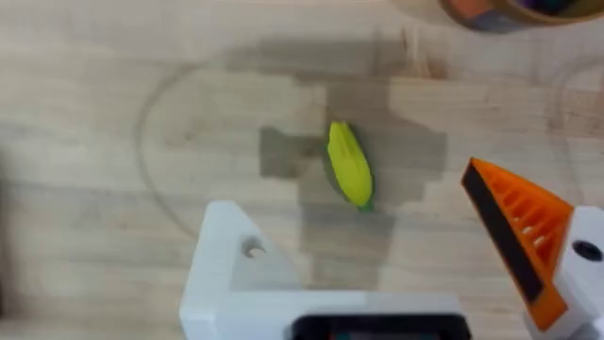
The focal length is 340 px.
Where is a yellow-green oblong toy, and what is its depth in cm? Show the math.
Pixel: (349, 165)
Endpoints: (332, 173), (366, 159)
Size in the image = sqrt((366 - 332)^2 + (173 - 159)^2) = 37 px
Physical size ≈ 3.5 cm
Distance = focal length * physical size / size in the image = 340 * 3.5 / 37 = 32.2 cm
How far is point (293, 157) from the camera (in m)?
0.35
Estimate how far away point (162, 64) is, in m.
0.34
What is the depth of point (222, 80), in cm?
34.3
